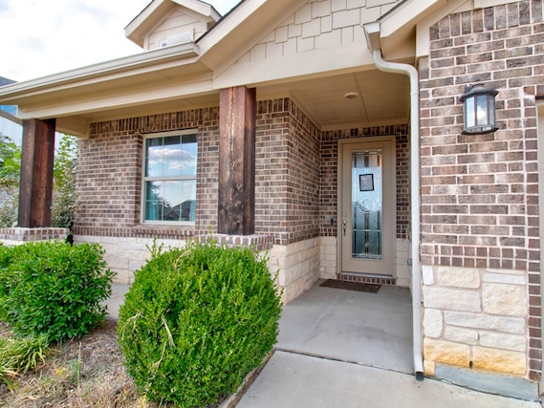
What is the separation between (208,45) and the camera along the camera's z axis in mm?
3060

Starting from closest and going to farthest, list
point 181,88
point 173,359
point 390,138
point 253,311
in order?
point 173,359
point 253,311
point 181,88
point 390,138

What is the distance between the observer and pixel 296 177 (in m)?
4.14

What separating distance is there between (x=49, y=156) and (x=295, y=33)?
166 inches

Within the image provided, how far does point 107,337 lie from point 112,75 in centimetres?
299

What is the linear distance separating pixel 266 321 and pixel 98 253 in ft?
6.54

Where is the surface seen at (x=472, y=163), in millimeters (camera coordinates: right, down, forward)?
(1500, -299, 2145)

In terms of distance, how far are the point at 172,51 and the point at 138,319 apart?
109 inches

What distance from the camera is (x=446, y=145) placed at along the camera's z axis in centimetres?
221

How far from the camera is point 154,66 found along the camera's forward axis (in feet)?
10.9

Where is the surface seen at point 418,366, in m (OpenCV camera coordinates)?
(1.11, 1.23, 2.18)

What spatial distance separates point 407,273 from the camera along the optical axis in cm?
460

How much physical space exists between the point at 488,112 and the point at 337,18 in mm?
1724

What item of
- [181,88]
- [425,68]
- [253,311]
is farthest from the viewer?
[181,88]

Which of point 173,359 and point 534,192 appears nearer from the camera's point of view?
point 173,359

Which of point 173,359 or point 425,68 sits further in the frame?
point 425,68

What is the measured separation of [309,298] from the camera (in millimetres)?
4059

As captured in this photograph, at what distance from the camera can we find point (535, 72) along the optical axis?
2.04 m

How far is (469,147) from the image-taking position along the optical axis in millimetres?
2158

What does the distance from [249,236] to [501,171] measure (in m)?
2.24

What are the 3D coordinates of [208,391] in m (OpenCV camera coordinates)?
(-0.36, 1.08, 1.65)

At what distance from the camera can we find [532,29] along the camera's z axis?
6.79 ft

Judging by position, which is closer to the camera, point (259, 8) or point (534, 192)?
point (534, 192)
